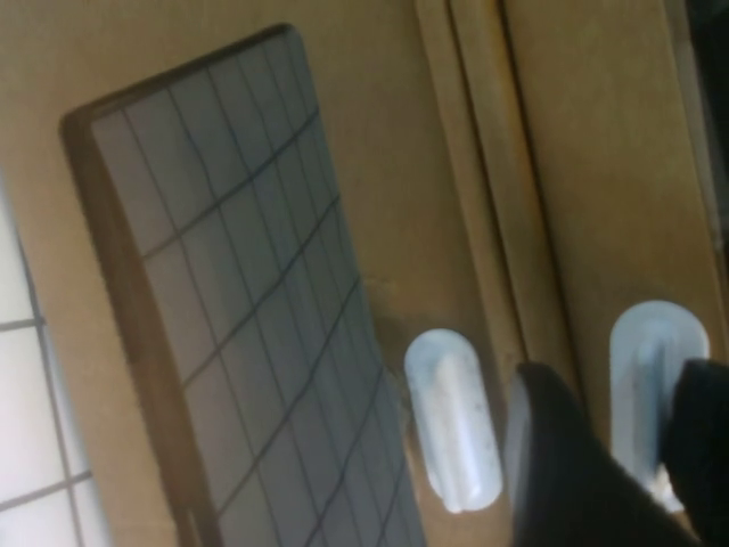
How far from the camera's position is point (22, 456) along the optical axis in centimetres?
19.9

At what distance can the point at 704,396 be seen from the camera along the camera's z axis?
0.11 meters

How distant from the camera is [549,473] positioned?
8.0 cm

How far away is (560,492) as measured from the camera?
0.08 meters

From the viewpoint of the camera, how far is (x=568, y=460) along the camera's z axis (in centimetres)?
8.2

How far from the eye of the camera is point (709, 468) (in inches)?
4.24
